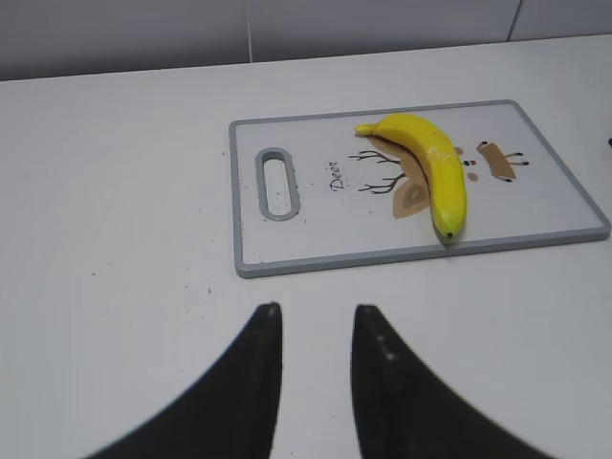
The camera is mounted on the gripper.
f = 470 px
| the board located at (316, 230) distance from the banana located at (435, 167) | 13.6cm |
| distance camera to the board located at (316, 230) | 45.0cm |
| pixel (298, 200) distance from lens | 47.7cm |
